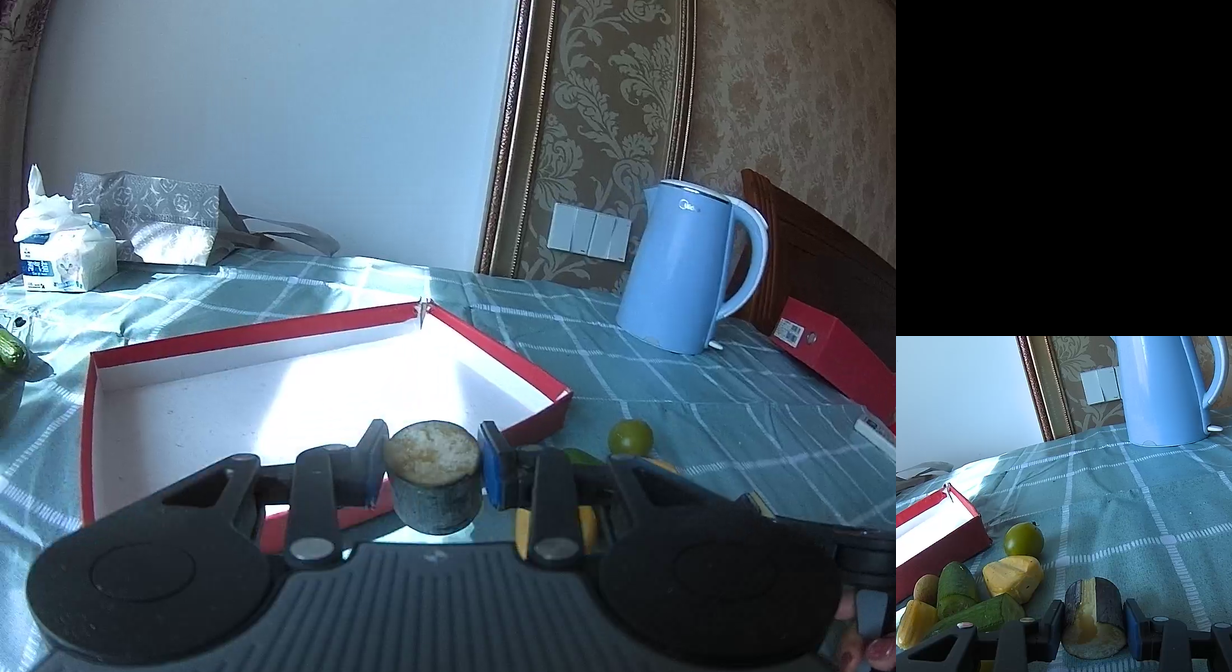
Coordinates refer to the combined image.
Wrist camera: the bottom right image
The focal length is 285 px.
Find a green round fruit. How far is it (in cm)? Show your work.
Location: (1024, 540)
Endpoints: (1004, 537), (1044, 541)
Apparent size = √((1044 − 1004)² + (541 − 537)²) = 40 px
Actual size ≈ 3.5 cm
Distance = focal length × actual size / apparent size = 285 × 3.5 / 40 = 24.9 cm
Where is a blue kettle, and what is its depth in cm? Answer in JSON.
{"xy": [1166, 378], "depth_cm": 37.6}
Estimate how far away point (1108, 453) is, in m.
0.44
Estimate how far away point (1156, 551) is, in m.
0.21
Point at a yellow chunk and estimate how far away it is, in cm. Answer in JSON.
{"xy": [1013, 577], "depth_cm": 18.7}
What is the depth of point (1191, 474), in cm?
31.9
